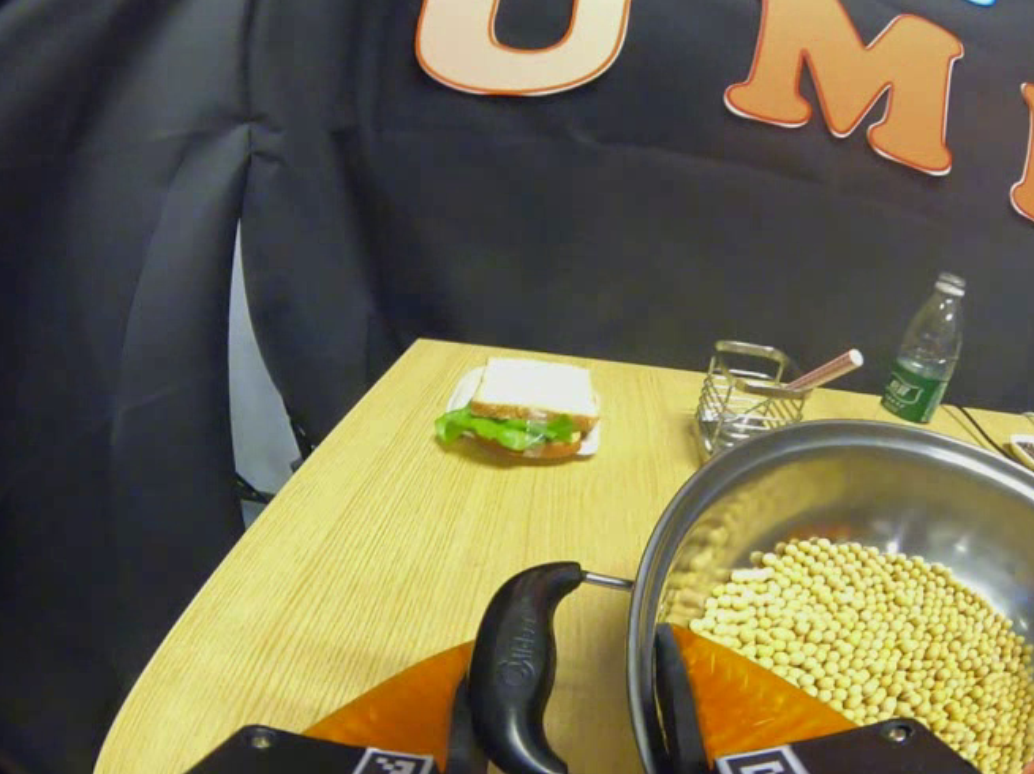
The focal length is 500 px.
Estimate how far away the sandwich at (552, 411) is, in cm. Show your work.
Physical span ≈ 10.8 cm
Opposite edges: (468, 398), (598, 419)
Span in the image = √((598 - 468)² + (419 - 398)²) = 132 px
Distance from the camera = focal length · physical span / span in the image = 500 · 10.8 / 132 = 40.9 cm
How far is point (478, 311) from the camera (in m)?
0.740
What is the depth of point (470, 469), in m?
0.389
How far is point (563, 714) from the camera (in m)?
0.201
